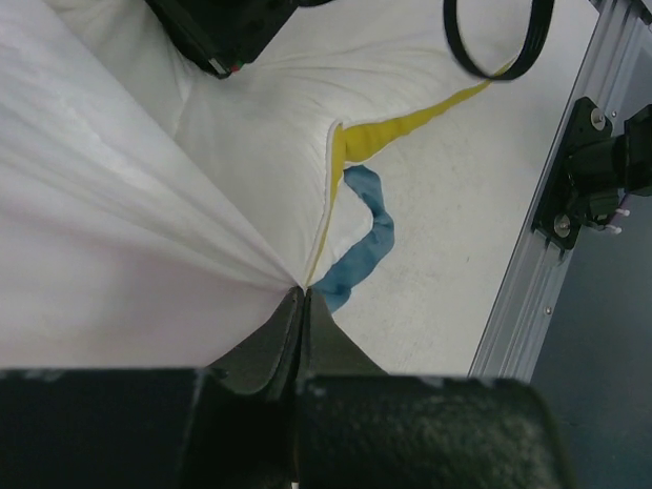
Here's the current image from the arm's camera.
### Looking at this photo, what's the depth of the surface at [573, 19]? Use a full sentence.
The distance from the camera to the surface at [573, 19] is 54.2 cm.

### Depth estimate for the surface at [188, 351], please. Use a full sentence.
Looking through the camera, the surface at [188, 351] is about 29.0 cm away.

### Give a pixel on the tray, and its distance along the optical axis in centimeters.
I can't see the tray here.

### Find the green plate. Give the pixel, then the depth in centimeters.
I don't see a green plate.

### I'd like the distance from the camera to the table at pixel [442, 277]. Use a full sentence.
Seen from the camera, the table at pixel [442, 277] lies at a depth of 42.9 cm.

